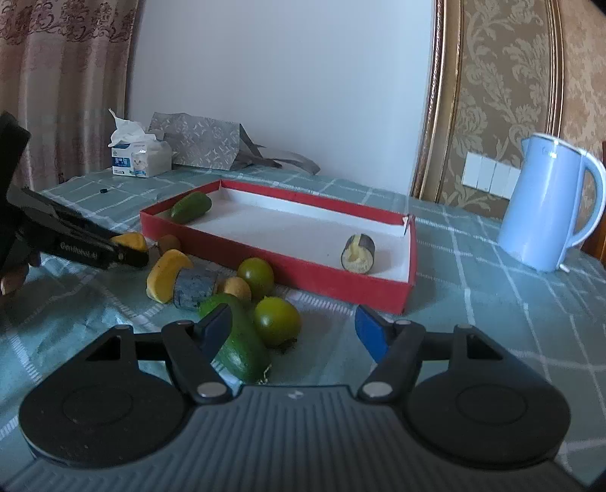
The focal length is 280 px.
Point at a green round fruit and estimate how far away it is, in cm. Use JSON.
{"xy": [277, 320], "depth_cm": 19.0}
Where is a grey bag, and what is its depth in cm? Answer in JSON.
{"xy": [197, 142], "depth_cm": 64.3}
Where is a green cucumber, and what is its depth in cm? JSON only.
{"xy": [239, 342], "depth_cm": 16.1}
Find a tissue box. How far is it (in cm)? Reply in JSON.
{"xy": [141, 160], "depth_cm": 55.3}
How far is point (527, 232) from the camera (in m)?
0.37
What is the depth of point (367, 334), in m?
0.11
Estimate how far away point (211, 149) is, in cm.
64.0
